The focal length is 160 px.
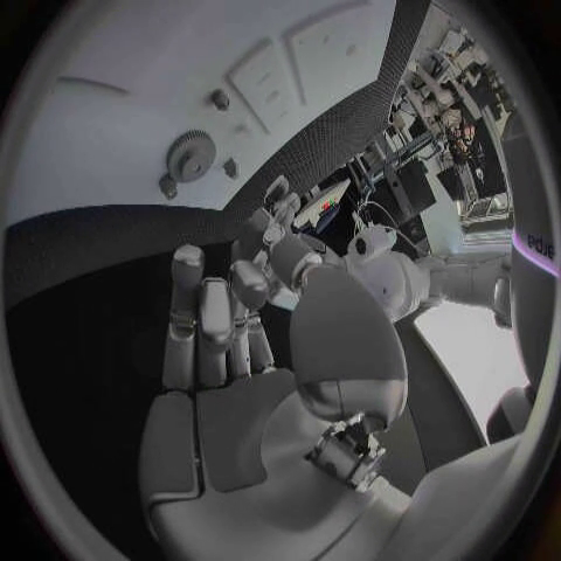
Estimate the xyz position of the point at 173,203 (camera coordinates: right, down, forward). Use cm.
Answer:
(-15.6, -9.3, 20.0)

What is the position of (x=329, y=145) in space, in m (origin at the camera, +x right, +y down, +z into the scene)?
(0.137, -0.278, 0.339)

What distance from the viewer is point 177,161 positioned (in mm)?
132

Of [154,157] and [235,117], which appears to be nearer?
[154,157]

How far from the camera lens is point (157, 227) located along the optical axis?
213mm

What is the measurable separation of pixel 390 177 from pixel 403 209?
217 mm

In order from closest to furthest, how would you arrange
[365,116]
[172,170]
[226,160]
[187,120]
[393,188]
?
[187,120], [172,170], [226,160], [365,116], [393,188]

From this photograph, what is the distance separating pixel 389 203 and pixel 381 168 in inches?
9.18

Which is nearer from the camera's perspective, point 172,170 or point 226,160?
point 172,170

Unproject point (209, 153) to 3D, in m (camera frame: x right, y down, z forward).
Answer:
(-0.077, -0.117, 0.151)

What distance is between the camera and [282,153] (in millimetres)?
275

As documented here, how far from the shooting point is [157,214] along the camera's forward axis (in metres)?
0.19

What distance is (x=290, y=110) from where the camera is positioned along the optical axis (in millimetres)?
173

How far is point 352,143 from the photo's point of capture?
38.5cm

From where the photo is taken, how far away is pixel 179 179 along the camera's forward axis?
0.500 ft

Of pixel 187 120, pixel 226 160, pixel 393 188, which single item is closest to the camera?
pixel 187 120

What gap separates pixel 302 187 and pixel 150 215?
47.8 cm

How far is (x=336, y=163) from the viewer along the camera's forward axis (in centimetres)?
47.6

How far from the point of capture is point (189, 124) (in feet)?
0.38

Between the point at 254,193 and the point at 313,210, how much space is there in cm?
137.0

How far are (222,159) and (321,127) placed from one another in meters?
0.21

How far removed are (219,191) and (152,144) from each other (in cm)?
15.7

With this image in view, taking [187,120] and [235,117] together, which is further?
[235,117]
